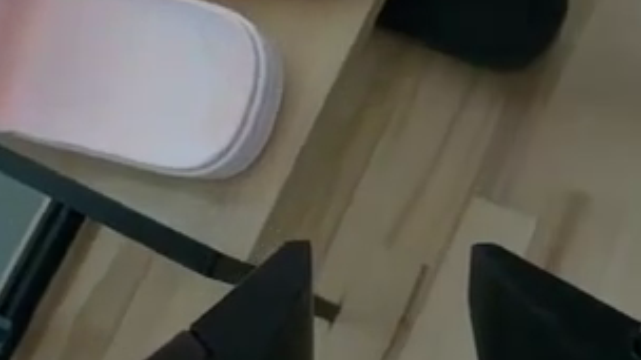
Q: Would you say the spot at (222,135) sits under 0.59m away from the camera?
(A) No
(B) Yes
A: B
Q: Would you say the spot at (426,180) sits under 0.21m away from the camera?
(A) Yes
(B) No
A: B
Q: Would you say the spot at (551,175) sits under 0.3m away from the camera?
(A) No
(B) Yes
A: A
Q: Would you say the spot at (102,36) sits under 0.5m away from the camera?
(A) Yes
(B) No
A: A
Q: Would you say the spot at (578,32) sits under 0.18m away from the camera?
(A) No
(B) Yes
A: A
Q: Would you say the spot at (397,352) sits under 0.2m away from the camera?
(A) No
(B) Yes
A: A
